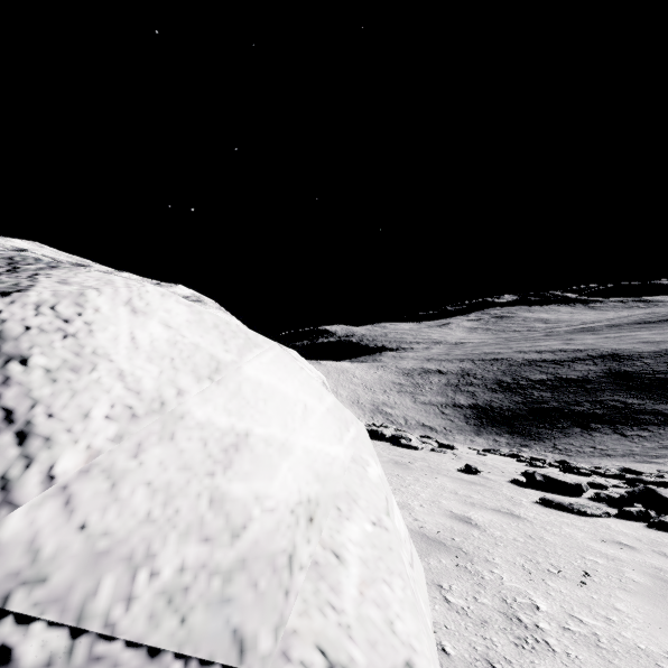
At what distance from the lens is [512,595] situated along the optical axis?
9.72 feet

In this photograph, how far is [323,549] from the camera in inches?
45.9

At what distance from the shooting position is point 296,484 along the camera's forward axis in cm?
128

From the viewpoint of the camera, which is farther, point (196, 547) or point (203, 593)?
point (196, 547)

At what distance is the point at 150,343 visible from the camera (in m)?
1.51

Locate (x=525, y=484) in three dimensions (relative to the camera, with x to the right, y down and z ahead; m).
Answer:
(4.53, 3.61, 8.35)

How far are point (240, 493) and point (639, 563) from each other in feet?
17.5

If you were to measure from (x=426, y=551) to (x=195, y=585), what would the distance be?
3.43 m

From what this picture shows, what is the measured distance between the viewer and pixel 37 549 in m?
0.83

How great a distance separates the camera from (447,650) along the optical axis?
218cm

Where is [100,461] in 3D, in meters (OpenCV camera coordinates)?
(-0.68, 0.37, 1.04)

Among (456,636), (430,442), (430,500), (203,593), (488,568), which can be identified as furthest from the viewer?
(430,442)

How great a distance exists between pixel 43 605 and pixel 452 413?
7696 cm

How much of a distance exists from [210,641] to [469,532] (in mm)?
4419

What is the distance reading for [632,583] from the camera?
351 centimetres

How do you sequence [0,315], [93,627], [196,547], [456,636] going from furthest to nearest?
[456,636] > [0,315] > [196,547] > [93,627]

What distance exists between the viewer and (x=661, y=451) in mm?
40167

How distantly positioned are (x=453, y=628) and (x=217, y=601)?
233 centimetres

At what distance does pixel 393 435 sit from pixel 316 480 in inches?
528

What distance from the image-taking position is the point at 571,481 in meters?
7.87

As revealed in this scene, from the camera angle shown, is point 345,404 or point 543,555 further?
point 345,404

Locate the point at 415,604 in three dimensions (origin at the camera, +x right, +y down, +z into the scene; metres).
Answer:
(0.30, 1.02, 1.31)

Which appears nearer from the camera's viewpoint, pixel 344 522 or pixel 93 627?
pixel 93 627
